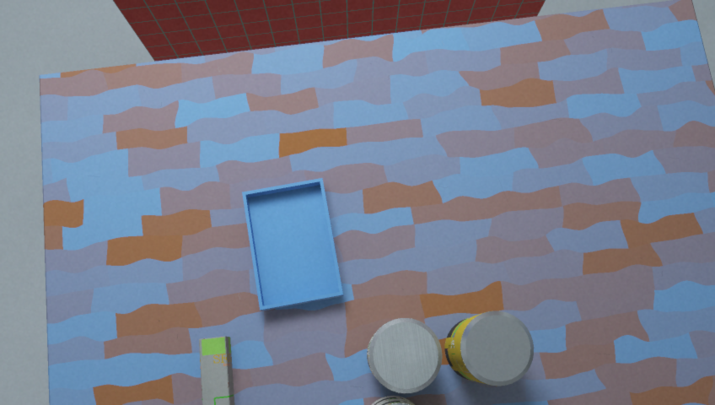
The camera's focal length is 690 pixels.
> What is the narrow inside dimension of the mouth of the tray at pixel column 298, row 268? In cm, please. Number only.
8.2
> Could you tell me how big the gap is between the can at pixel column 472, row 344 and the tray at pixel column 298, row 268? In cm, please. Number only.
11.8
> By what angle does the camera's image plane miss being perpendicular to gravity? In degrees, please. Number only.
12
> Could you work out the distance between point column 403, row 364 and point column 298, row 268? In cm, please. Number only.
18.7
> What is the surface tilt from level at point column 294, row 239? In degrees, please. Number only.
0
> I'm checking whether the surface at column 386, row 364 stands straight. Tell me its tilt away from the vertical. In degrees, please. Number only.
90
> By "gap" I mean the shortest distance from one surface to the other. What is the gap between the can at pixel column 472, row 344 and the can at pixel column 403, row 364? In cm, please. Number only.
1.7
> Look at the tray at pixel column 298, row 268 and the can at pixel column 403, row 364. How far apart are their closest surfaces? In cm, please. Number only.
5.2
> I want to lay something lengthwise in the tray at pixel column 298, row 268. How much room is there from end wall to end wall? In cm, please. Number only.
12.2
